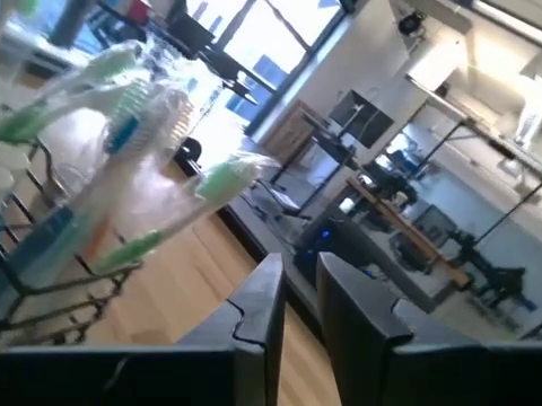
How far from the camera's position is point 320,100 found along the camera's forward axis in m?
5.005

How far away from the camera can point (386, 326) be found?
6.3cm

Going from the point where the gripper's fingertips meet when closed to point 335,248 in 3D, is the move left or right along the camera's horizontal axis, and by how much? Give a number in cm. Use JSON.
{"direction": "right", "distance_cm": 52.9}

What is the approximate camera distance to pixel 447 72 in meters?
4.647

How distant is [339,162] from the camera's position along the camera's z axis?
11.904 feet

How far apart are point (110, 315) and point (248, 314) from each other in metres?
0.275

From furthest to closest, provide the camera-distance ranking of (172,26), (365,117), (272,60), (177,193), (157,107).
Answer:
(272,60) → (365,117) → (172,26) → (177,193) → (157,107)

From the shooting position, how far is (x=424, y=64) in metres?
4.796

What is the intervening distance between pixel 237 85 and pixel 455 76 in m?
3.020

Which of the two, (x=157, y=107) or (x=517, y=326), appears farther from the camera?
(x=517, y=326)

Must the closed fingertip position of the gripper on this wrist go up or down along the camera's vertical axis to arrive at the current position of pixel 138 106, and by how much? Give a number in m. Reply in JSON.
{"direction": "up", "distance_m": 0.060}

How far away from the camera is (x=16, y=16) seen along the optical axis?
0.198 metres

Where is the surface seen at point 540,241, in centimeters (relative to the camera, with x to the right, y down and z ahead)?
(287.4, 41.7, 388.5)

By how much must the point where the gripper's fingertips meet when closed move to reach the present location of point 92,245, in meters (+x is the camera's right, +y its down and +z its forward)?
(-0.099, 0.003, 0.072)

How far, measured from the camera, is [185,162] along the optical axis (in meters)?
0.664

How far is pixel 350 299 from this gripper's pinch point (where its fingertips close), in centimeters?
3.5

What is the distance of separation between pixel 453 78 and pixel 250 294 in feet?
17.524

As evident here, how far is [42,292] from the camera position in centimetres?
16.3

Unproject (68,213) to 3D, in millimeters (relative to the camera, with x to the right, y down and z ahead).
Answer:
(-96, 5, 172)

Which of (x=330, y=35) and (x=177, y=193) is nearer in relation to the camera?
(x=177, y=193)

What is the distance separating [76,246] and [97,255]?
1.5 centimetres

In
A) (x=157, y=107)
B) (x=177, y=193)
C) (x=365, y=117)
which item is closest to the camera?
(x=157, y=107)

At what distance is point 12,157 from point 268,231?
10.363 ft

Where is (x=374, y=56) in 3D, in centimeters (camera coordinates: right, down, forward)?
(139.2, -197.1, 492.7)

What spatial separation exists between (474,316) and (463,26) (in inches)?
125.47

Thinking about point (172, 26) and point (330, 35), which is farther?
point (330, 35)

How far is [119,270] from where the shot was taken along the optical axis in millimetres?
199
